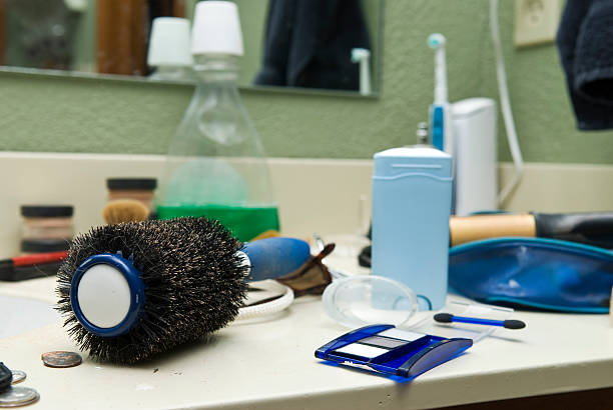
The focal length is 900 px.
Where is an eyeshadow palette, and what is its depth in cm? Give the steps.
Location: (392, 349)
Endpoints: (318, 349), (468, 347)
Size in pixels = √((468 - 318)² + (349 - 347)²) = 150 px
Real size ≈ 9.1 cm
Distance = focal length × real size / size in pixels = 900 × 9.1 / 150 = 54.6 cm
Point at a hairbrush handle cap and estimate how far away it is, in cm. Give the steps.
Location: (107, 294)
Endpoints: (103, 253), (110, 336)
Size in pixels = √((110 - 103)² + (336 - 253)²) = 83 px
Real size ≈ 4.8 cm
Distance = focal length × real size / size in pixels = 900 × 4.8 / 83 = 52.0 cm
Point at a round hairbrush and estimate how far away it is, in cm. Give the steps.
Location: (161, 284)
Endpoints: (57, 308), (308, 248)
Size in pixels = √((308 - 57)² + (308 - 248)²) = 258 px
Real size ≈ 15.1 cm
Distance = focal length × real size / size in pixels = 900 × 15.1 / 258 = 52.7 cm
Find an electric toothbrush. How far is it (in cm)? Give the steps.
Location: (440, 99)
Endpoints: (437, 33), (443, 150)
Size in pixels = √((443 - 437)² + (150 - 33)²) = 117 px
Real size ≈ 13.0 cm
Distance = focal length × real size / size in pixels = 900 × 13.0 / 117 = 100.0 cm
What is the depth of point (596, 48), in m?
0.832
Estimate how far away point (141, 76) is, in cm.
95.8
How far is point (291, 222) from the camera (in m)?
1.026
